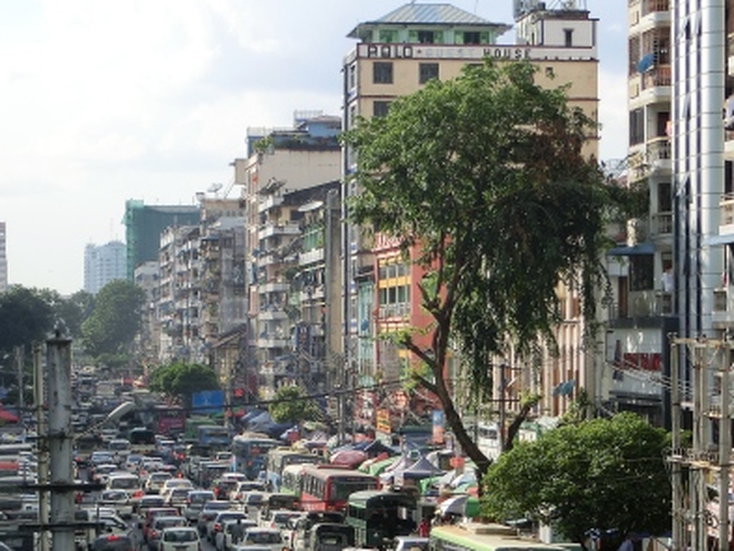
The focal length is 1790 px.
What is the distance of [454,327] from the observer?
5765 centimetres

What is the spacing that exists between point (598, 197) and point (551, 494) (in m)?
12.4

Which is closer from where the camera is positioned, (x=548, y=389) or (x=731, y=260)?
(x=731, y=260)

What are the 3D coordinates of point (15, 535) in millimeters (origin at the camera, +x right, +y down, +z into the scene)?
(-12336, 9118, 62393)

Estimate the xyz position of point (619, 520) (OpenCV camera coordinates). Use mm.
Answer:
(6656, 6459, 47109)

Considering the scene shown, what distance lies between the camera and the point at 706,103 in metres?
50.9

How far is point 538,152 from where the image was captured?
57.0m

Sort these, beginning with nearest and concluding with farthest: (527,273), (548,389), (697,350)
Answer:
(697,350) < (527,273) < (548,389)

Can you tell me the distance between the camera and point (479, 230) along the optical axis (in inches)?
2199

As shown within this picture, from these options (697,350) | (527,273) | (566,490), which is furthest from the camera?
(527,273)

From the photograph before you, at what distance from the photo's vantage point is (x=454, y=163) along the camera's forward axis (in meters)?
56.6

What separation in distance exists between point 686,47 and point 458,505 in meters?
16.1

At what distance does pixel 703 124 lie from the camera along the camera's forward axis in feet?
168

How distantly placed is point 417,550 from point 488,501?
3.85 metres

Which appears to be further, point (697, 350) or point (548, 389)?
point (548, 389)

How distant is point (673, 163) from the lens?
177ft

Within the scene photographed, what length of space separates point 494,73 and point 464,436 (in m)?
11.7

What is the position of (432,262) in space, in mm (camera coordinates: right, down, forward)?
(2197, -436, 60204)

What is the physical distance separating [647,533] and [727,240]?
27.3ft

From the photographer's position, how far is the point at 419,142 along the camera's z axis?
2235 inches

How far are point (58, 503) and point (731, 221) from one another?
3511cm

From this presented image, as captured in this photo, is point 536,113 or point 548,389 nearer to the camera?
point 536,113

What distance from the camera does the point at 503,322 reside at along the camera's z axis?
56.5 metres
